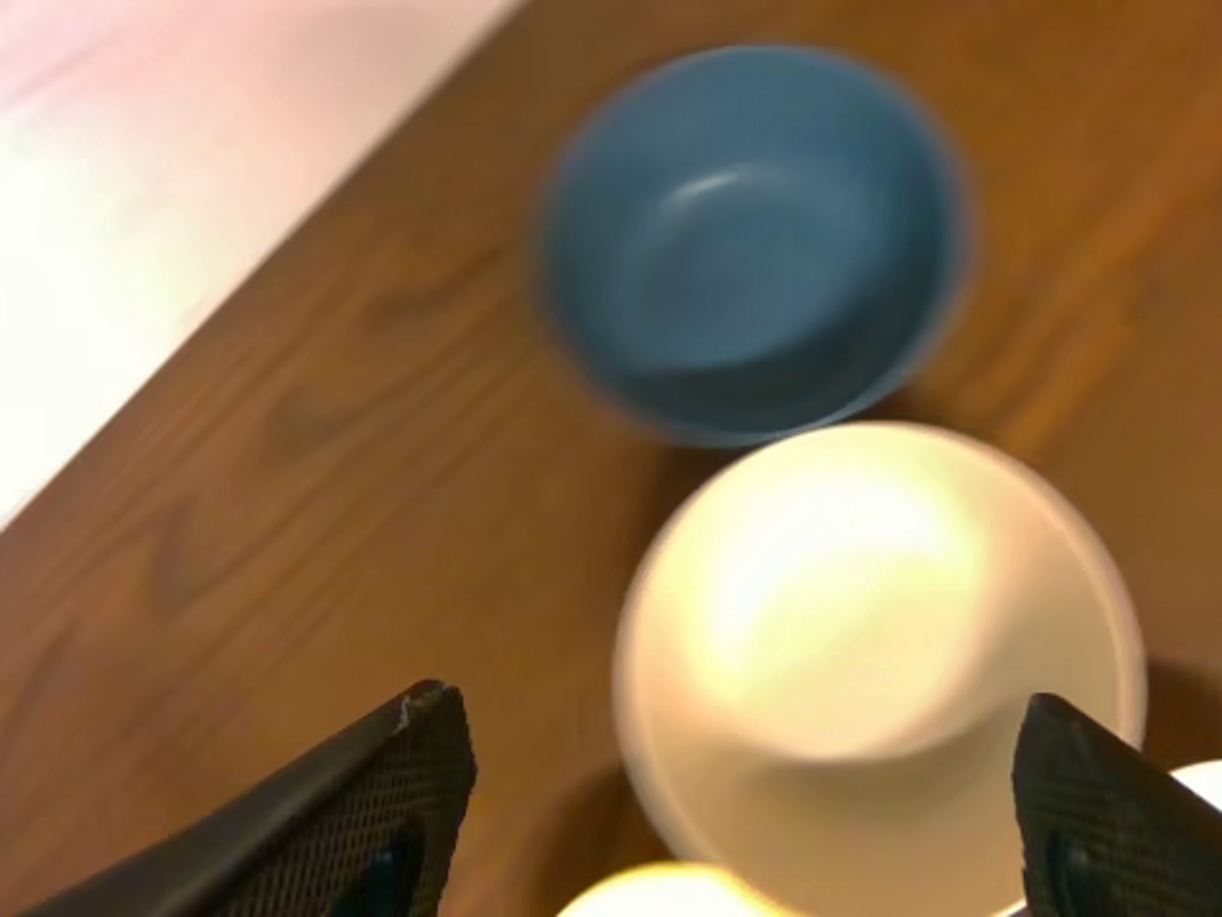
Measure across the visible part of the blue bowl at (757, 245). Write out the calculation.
Actual span ≈ 17.0 cm
Opposite edges: (545, 281), (961, 205)
Apparent span = √((961 - 545)² + (281 - 205)²) = 423 px
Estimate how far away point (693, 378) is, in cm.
37.7
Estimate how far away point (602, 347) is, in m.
0.370
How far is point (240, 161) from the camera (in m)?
0.374
